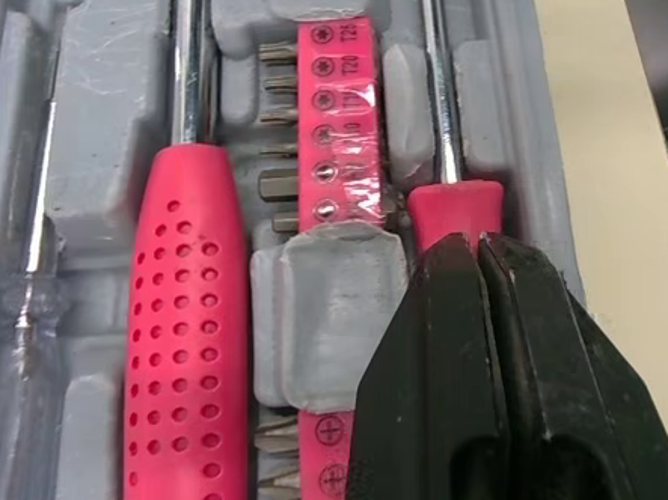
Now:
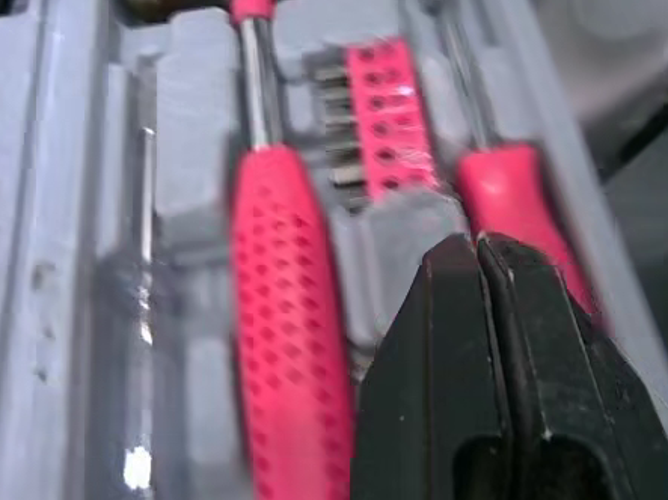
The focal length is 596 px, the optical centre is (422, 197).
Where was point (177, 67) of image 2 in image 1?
[91, 25]
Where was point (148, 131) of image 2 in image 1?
[52, 105]
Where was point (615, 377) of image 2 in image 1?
on the gripper
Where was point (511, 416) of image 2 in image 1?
on the gripper
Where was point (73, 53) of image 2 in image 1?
out of view
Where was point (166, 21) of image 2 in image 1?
out of view
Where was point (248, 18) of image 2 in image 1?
out of view
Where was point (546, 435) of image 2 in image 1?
on the gripper
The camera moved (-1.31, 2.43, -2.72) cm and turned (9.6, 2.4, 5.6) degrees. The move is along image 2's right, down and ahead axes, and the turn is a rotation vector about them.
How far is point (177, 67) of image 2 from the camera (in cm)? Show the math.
Match in image 1: (91, 25)
Lens distortion: small
Corrected for the turn = (91, 25) rotated by (-9.6, -2.4, -5.6) degrees = (57, 160)
Disparity in x = 57 − 177 = -120 px
Pixels from centre = 57 − 422 = -365 px
Depth = (focal length × move right − pixels from centre × move ahead) ÷ disparity = (596 × (-1.31) − (-365) × (-2.72)) ÷ (-120) = (-780.76 − 992.8) ÷ (-120) = -1773.56 ÷ (-120) = 14.8 cm
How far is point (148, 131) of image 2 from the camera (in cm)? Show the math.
Match in image 1: (52, 105)
Lens distortion: small
Corrected for the turn = (52, 105) rotated by (-9.6, -2.4, -5.6) degrees = (17, 243)
Disparity in x = 17 − 148 = -131 px
Pixels from centre = 17 − 422 = -405 px
Depth = (focal length × move right − pixels from centre × move ahead) ÷ disparity = (596 × (-1.31) − (-405) × (-2.72)) ÷ (-131) = (-780.76 − 1101.6) ÷ (-131) = -1882.36 ÷ (-131) = 14.4 cm
